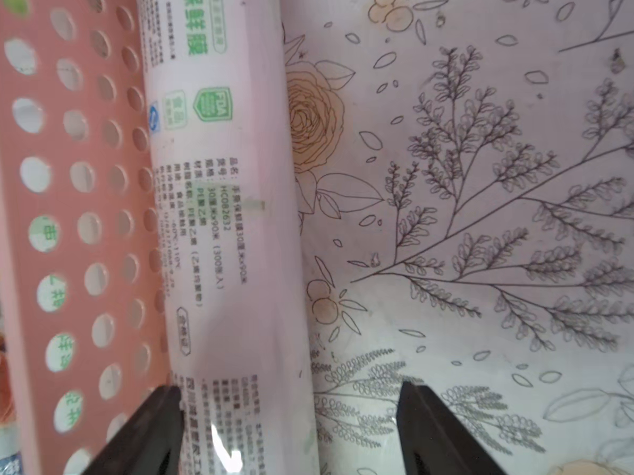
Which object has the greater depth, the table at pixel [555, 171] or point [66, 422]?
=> table at pixel [555, 171]
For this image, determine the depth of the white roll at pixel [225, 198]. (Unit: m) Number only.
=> 0.104
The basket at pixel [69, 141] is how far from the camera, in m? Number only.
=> 0.094
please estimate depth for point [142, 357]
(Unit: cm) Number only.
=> 11.4
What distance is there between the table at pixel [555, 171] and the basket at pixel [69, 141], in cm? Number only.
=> 15.2
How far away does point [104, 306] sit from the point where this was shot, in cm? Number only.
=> 10.2
